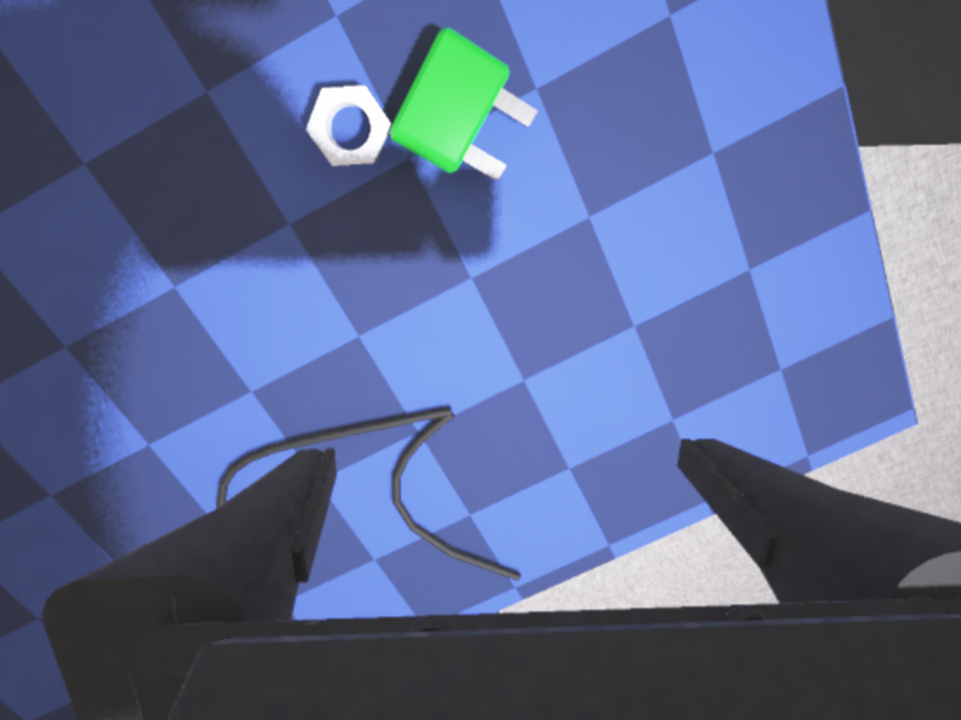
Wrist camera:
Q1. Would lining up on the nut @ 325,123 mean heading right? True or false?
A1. false

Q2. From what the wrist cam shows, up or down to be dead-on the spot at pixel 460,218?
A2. up

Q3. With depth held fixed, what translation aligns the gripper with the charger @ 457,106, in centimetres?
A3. 0.6 cm to the left; 7.8 cm up

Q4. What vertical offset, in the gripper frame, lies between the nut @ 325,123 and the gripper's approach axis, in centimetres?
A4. 7.3 cm up

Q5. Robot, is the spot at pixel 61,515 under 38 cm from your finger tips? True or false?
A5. true

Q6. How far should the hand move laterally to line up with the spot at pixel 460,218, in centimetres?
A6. 0.3 cm to the left

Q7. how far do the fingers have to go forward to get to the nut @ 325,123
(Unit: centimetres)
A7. around 9.5 cm

